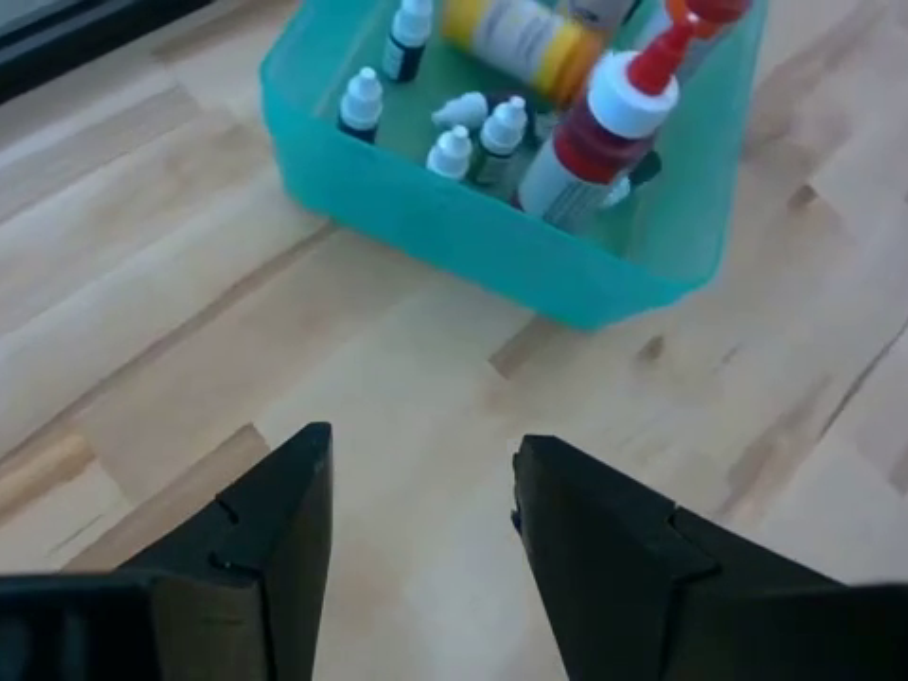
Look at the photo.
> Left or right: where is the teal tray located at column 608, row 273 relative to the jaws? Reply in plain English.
Looks like right.
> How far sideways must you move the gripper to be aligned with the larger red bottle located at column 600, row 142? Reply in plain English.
Should be 0.072 m to the right.
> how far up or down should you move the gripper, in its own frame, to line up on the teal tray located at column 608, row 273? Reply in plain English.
0.003 m up relative to the gripper axis.
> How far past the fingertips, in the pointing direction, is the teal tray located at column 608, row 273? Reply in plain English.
It's 0.127 m.
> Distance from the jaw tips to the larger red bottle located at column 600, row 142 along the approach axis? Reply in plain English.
Around 0.139 m to go.
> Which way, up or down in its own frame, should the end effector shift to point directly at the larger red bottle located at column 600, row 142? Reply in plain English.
You'd move up.
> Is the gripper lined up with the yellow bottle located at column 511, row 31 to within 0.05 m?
no
